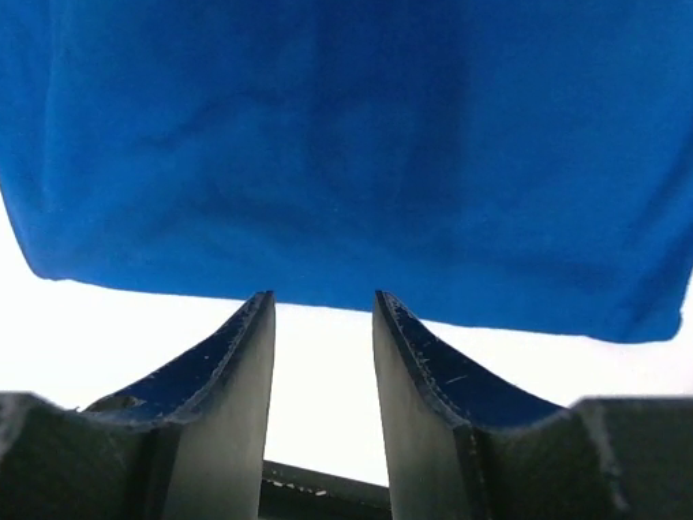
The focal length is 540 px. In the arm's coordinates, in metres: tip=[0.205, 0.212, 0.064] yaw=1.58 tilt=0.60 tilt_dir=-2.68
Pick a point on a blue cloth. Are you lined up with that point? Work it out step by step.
Blue cloth: at (471, 115)
Spot straight below the gripper: (358, 248)
Offset right in the picture: about 0.035 m
Offset up in the picture: about 0.048 m
Picture right, in the arm's axes = (cos(yaw), sin(yaw)) = (cos(1.58), sin(1.58)) = (-0.009, 1.000)
Picture up, in the arm's axes = (-sin(yaw), cos(yaw)) = (-1.000, -0.009)
Move = offset right * picture right + offset up * picture up = 0.035 * (-0.009, 1.000) + 0.048 * (-1.000, -0.009) = (-0.048, 0.035) m
New position = tip + move = (0.205, 0.212) + (-0.048, 0.035) = (0.157, 0.247) m
Distance to move = sqrt((-0.048)^2 + 0.035^2) = 0.059 m
Lined up (within 0.02 m)? 0.059 >= 0.02, so no
